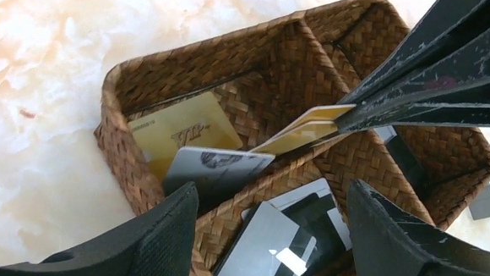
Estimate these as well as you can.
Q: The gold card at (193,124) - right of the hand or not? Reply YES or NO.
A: NO.
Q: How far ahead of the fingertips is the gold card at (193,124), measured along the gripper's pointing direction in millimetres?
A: 113 mm.
